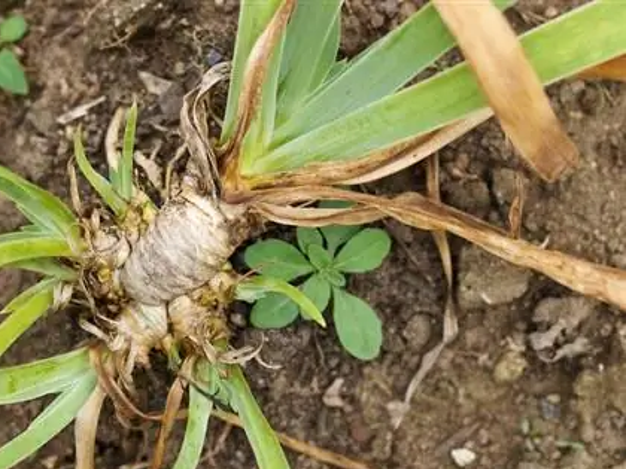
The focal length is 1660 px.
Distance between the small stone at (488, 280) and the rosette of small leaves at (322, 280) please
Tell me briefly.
I get 7.4 cm.
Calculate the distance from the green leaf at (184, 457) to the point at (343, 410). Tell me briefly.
Close to 10.5 cm.
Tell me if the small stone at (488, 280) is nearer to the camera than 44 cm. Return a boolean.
False
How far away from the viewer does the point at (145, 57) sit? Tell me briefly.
Depth: 74.6 cm.
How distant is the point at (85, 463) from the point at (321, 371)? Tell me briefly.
They're about 12.1 cm apart.
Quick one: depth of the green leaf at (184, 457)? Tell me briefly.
67.0 cm, roughly.
